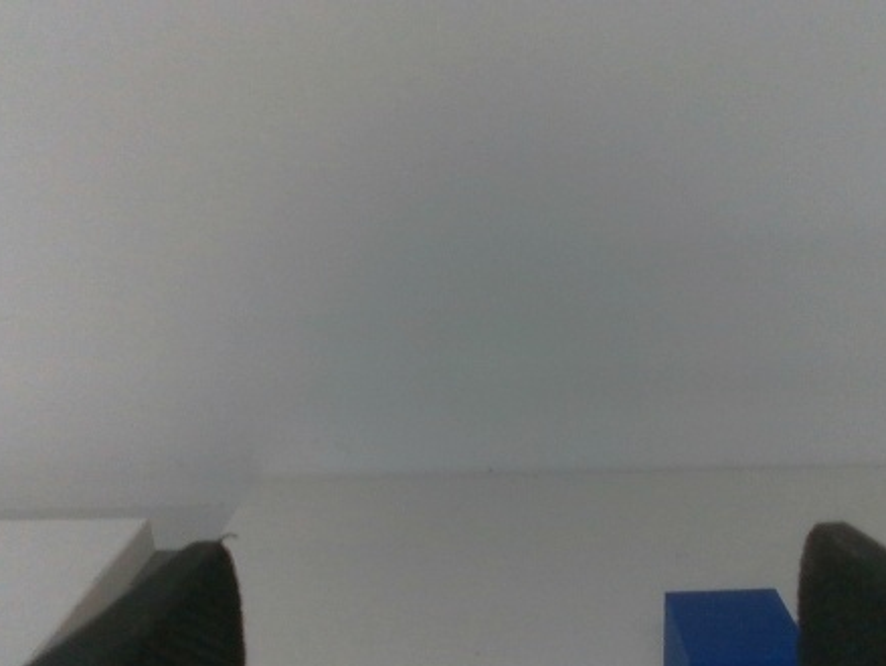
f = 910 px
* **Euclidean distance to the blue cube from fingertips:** 293 millimetres
